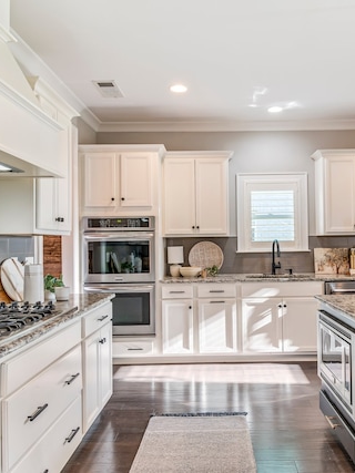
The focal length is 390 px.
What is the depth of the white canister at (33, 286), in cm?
250.6
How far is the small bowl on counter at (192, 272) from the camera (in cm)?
437.5
